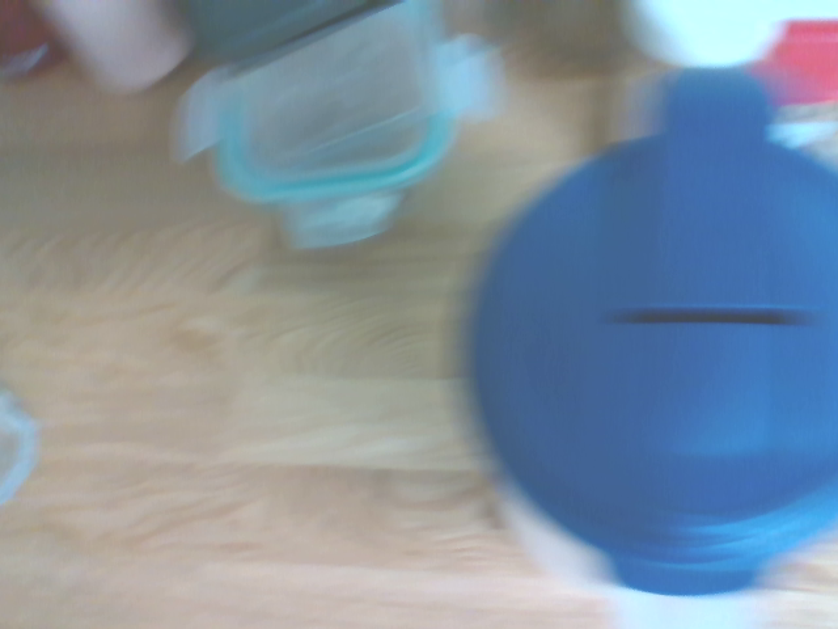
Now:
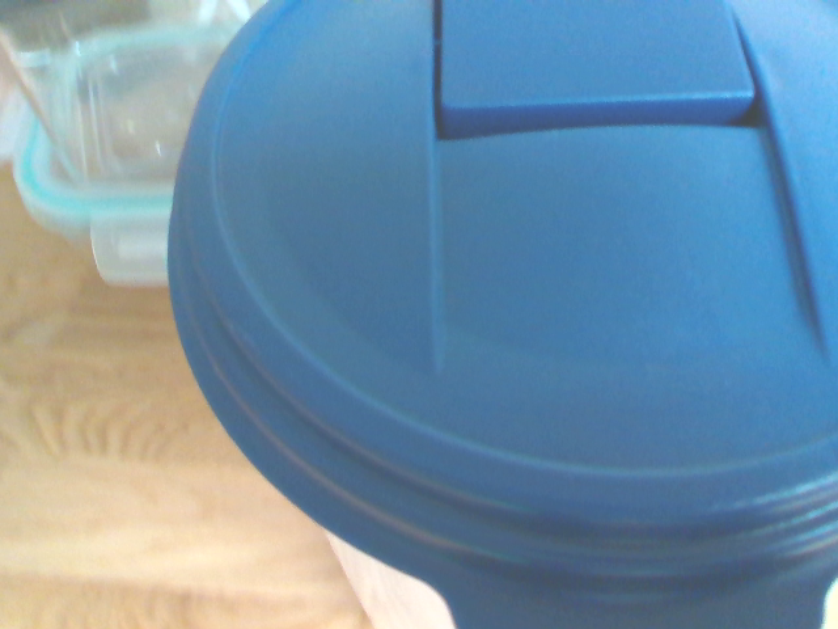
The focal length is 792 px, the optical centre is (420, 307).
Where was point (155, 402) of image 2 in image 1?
[337, 334]
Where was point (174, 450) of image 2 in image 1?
[358, 370]
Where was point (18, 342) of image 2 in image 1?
[229, 291]
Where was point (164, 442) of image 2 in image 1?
[349, 364]
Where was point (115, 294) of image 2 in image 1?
[294, 247]
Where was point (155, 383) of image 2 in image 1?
[335, 318]
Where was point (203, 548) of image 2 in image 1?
[389, 442]
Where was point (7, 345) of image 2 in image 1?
[220, 294]
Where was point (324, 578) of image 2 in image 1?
[480, 461]
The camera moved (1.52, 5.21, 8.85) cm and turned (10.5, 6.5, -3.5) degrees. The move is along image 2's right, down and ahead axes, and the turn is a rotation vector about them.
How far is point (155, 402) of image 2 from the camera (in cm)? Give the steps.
Match in image 1: (337, 334)
Lens distortion: small
With the camera's turn undone = (337, 334) rotated by (-10.5, -6.5, 3.5) degrees = (235, 476)
Parallax in x = 235 − 155 = 80 px
Pixels from centre = 235 − 420 = -185 px
Depth = (focal length × move right − pixels from centre × move ahead) ÷ parallax = (792 × 1.52 − (-185) × 8.85) ÷ 80 = (1203.84 − (-1637.25)) ÷ 80 = 2841.09 ÷ 80 = 35.5 cm
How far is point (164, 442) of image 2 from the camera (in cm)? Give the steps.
Match in image 1: (349, 364)
Lens distortion: small
With the camera's turn undone = (349, 364) rotated by (-10.5, -6.5, 3.5) degrees = (245, 508)
Parallax in x = 245 − 164 = 81 px
Pixels from centre = 245 − 420 = -175 px
Depth = (focal length × move right − pixels from centre × move ahead) ÷ parallax = (792 × 1.52 − (-175) × 8.85) ÷ 81 = (1203.84 − (-1548.75)) ÷ 81 = 2752.59 ÷ 81 = 34.0 cm
